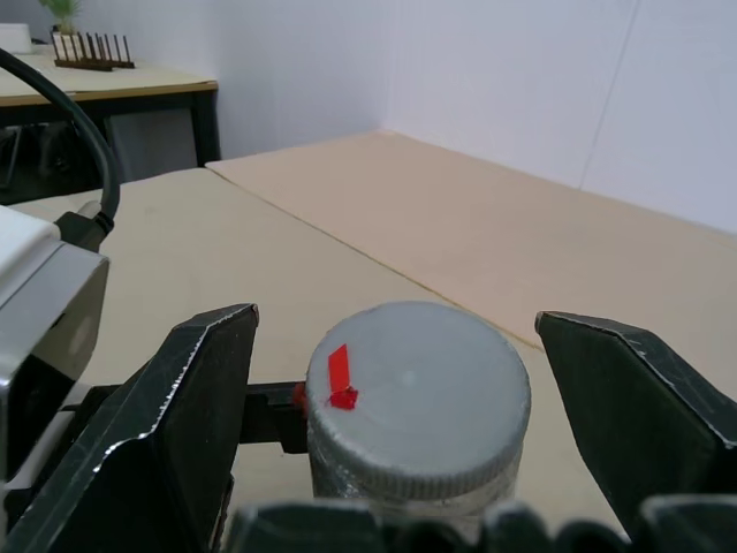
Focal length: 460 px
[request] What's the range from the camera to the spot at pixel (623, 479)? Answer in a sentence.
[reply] The camera sees the spot at pixel (623, 479) at a depth of 73 mm.
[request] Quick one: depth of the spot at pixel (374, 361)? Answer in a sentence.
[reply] The range from the camera to the spot at pixel (374, 361) is 84 mm.
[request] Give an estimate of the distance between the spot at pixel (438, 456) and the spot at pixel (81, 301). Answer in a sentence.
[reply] The direct distance between the spot at pixel (438, 456) and the spot at pixel (81, 301) works out to 87 mm.
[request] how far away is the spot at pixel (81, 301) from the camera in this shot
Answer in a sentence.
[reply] The spot at pixel (81, 301) is at a depth of 104 mm.
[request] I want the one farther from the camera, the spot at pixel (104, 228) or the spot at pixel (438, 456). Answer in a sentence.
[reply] Of the spot at pixel (104, 228) and the spot at pixel (438, 456), the one sitting further away is the spot at pixel (104, 228).
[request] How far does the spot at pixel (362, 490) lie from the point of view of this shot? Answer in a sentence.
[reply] From where the picture was taken, the spot at pixel (362, 490) is about 74 mm away.
